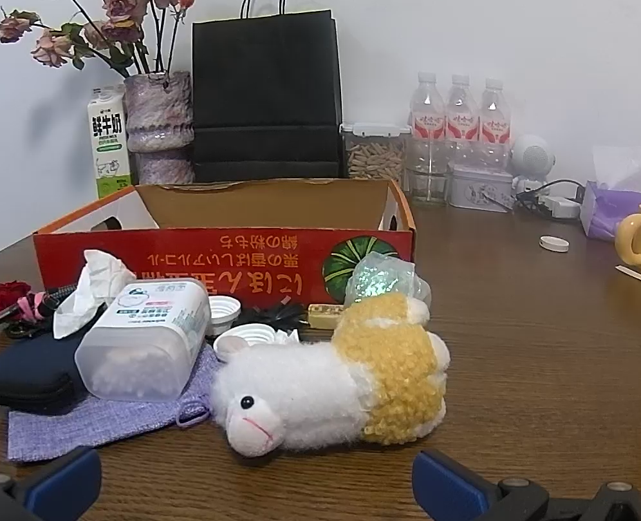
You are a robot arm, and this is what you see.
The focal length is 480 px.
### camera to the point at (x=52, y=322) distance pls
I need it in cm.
28.1 centimetres.

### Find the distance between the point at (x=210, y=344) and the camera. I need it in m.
0.329 metres.

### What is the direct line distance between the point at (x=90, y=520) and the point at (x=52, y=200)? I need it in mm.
1011 millimetres.

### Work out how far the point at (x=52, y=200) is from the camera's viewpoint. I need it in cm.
99.7 centimetres.

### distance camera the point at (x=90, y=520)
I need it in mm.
173 millimetres.

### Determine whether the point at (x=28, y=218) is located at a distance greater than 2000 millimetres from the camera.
No.

